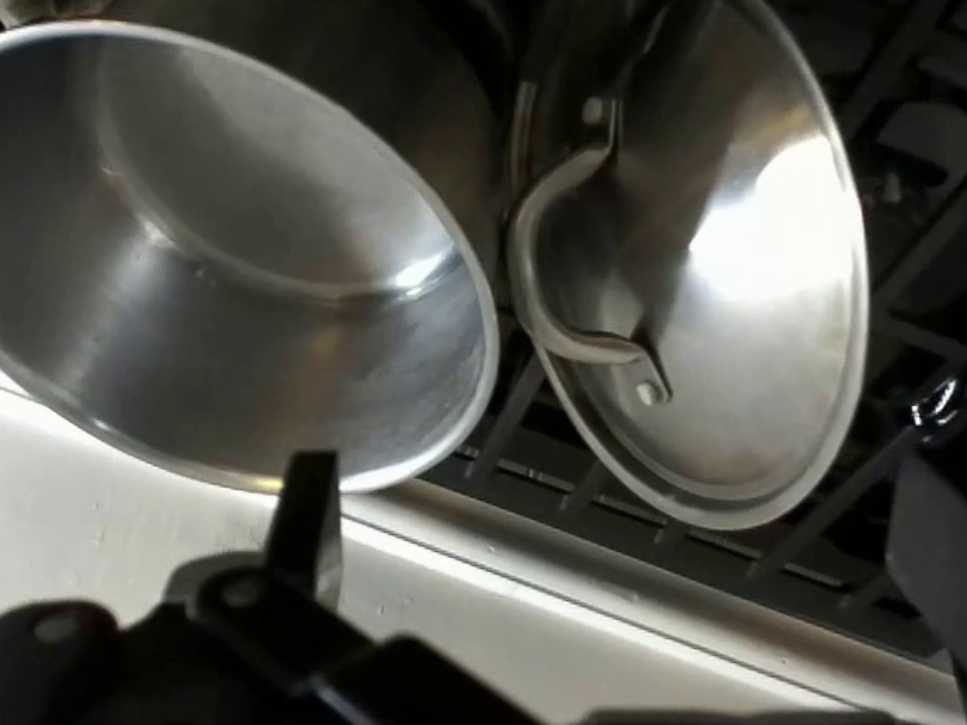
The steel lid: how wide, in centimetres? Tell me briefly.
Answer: About 10.7 centimeters.
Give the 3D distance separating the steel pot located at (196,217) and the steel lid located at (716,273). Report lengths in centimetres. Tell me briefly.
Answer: 21.8 centimeters
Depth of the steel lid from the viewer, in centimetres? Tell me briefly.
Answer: It's roughly 30.4 centimeters from the lens.
